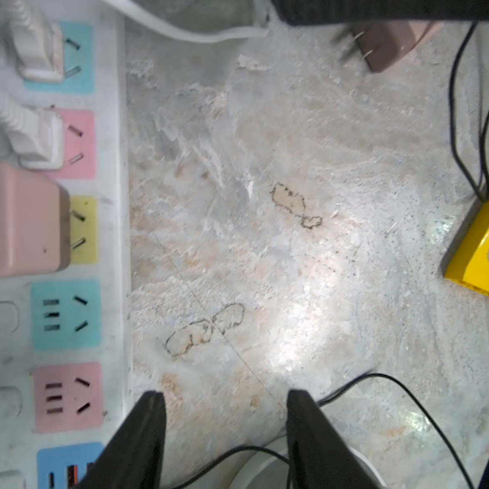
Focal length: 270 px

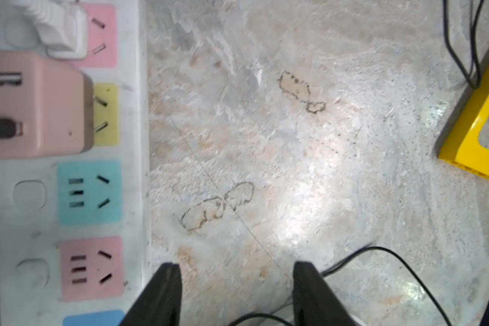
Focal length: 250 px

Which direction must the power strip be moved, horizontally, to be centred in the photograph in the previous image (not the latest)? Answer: right
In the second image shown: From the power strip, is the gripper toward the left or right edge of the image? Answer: right
